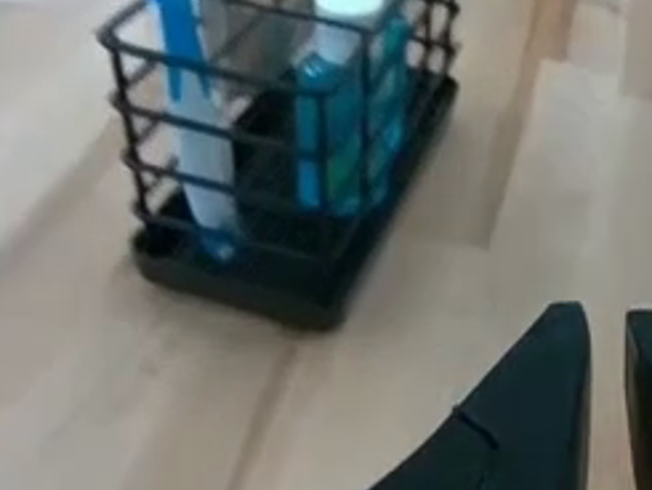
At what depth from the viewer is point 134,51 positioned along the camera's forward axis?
0.277 meters

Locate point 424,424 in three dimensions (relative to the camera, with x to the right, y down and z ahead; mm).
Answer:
(36, 64, 312)

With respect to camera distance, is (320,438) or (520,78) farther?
(520,78)

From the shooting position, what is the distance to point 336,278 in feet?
1.097

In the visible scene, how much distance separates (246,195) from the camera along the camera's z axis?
0.320 metres

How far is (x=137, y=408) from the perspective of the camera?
307mm

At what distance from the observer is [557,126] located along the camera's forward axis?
0.440 m

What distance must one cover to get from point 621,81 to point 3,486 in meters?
0.360

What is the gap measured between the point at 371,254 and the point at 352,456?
0.086 m

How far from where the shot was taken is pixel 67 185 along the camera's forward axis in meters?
0.372

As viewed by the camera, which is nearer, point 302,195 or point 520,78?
point 302,195

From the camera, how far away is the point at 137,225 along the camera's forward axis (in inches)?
14.27

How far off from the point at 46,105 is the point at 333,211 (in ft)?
0.485

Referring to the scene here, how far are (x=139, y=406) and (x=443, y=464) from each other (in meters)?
0.253

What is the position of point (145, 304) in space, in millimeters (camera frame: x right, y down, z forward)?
(-62, 21, 336)

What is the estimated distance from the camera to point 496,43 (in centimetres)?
48.8

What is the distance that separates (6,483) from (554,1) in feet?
1.334

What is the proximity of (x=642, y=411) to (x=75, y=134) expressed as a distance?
0.339 m

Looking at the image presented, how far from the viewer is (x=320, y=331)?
1.101 ft

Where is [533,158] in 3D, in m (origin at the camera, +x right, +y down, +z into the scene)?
(0.103, -0.043, 0.421)
